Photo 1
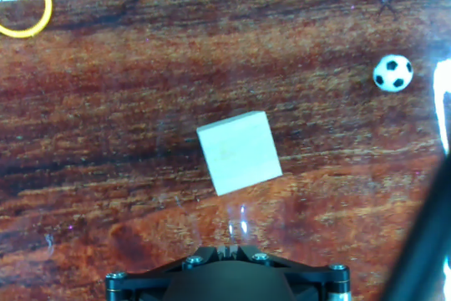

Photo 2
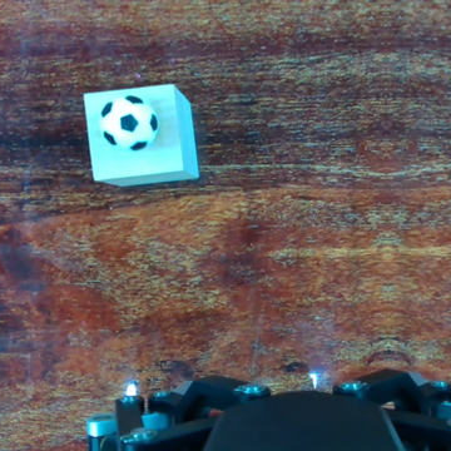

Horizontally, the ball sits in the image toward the left.
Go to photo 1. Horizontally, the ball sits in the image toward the right.
